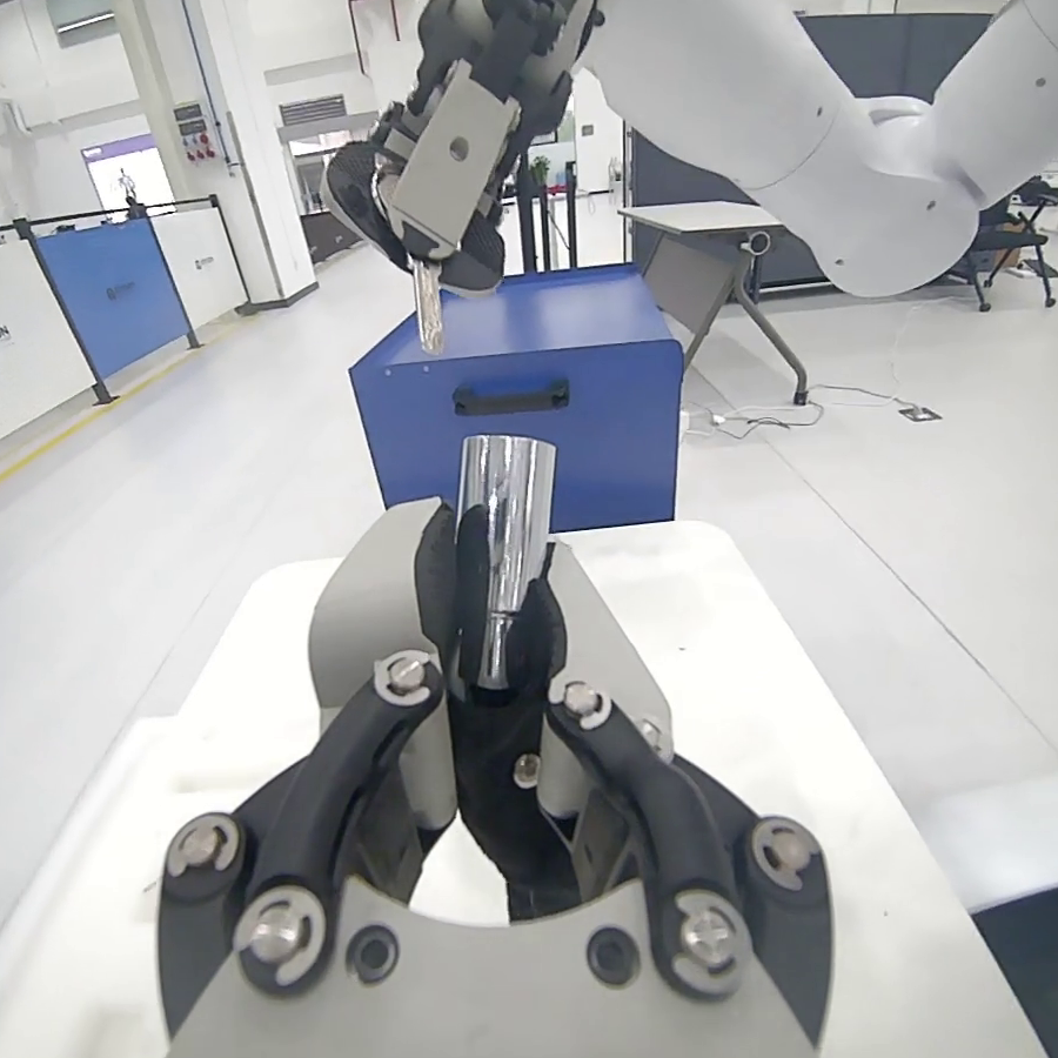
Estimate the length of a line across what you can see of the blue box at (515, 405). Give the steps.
Actual span ≈ 40.2 cm
Edges: (362, 422), (679, 388)
Apparent span = √((679 - 362)² + (422 - 388)²) = 319 px
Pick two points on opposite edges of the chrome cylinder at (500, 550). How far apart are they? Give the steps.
Actual span ≈ 5.1 cm
Edges: (489, 686), (510, 436)
Apparent span = √((510 - 489)² + (686 - 436)²) = 251 px
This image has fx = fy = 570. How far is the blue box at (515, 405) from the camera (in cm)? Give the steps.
Distance = focal length × actual span / apparent span = 570 × 40.2 / 319 = 71.8 cm
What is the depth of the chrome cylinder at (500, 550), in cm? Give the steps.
Distance = focal length × actual span / apparent span = 570 × 5.1 / 251 = 11.6 cm
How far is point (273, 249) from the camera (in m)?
5.64
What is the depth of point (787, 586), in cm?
153.9
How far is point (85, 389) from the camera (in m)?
3.94
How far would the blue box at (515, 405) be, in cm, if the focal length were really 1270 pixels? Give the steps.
Distance = focal length × actual span / apparent span = 1270 × 40.2 / 319 = 160.0 cm
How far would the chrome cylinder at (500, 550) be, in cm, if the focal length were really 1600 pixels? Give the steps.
Distance = focal length × actual span / apparent span = 1600 × 5.1 / 251 = 32.5 cm
